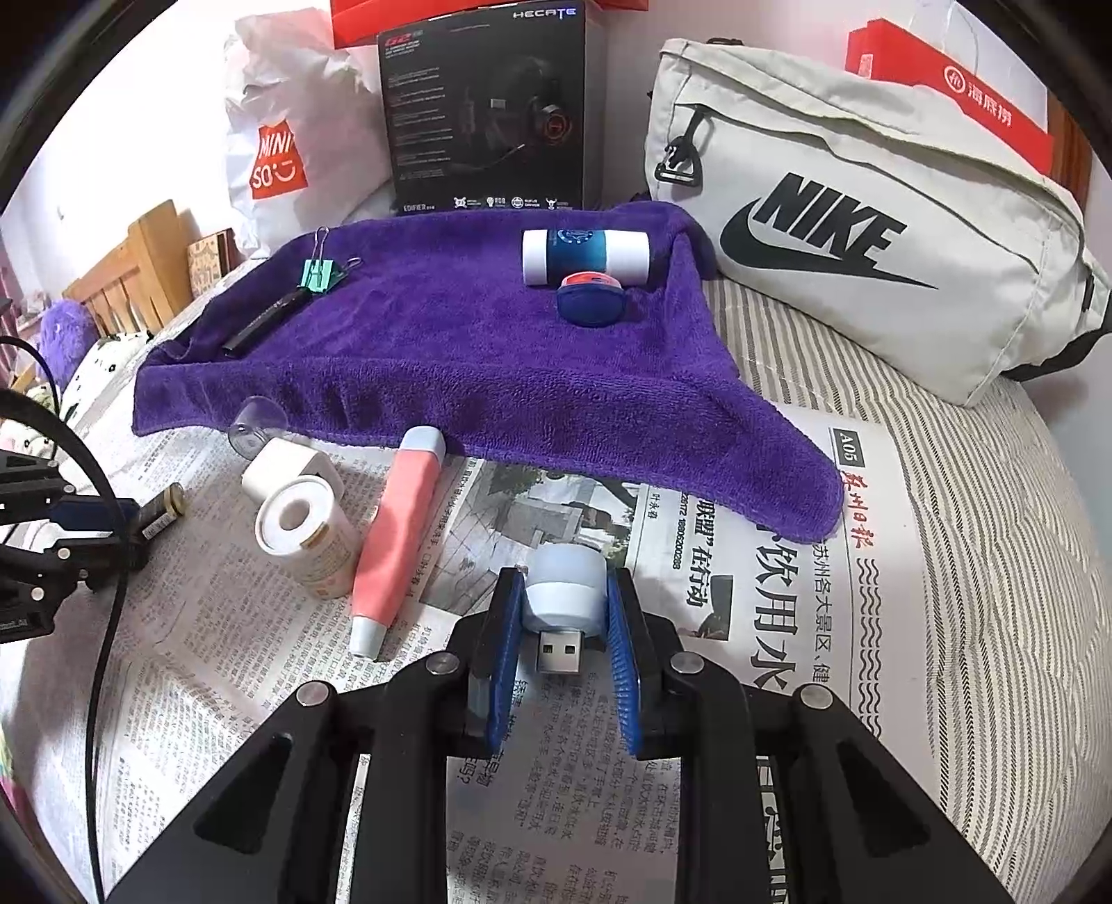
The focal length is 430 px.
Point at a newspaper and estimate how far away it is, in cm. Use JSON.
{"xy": [660, 800], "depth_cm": 8.5}
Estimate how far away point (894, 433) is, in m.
0.173
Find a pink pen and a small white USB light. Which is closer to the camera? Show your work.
Pink pen: at (397, 536), depth ≈ 12.8 cm
Small white USB light: at (561, 592), depth ≈ 10.7 cm
Depths: 10.7 < 12.8
Answer: small white USB light
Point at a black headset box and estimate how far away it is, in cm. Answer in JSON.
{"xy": [487, 112], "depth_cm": 28.5}
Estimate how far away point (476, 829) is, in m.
0.079
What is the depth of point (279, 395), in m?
0.154
